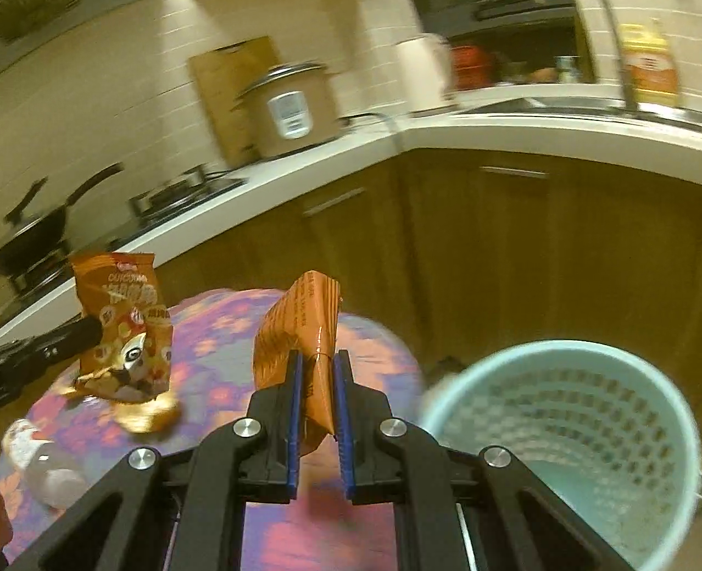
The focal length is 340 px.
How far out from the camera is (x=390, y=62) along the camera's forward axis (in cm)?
106.5

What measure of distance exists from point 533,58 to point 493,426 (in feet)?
3.804

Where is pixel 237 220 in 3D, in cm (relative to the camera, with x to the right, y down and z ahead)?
(-20.3, -11.7, 57.9)

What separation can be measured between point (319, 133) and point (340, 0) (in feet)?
2.342

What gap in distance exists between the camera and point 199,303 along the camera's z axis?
473 mm

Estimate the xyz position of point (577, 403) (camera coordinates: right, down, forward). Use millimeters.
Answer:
(257, 131, 302)

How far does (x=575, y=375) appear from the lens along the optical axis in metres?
0.294

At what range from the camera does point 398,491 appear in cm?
6.5

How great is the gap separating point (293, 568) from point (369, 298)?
689 mm

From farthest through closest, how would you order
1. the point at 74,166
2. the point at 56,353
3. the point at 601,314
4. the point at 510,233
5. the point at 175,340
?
the point at 74,166
the point at 510,233
the point at 601,314
the point at 175,340
the point at 56,353

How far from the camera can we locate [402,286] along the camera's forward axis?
863 mm

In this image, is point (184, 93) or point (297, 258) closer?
point (297, 258)

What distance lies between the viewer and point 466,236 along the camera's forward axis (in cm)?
76.5

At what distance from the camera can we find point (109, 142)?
81.2 cm

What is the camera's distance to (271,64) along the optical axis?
99.1cm

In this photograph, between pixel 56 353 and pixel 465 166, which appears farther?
pixel 465 166

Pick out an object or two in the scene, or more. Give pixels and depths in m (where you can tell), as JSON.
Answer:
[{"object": "light blue perforated trash basket", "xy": [567, 452], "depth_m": 0.323}, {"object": "bottle", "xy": [45, 467]}]

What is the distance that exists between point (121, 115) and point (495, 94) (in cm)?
126.5
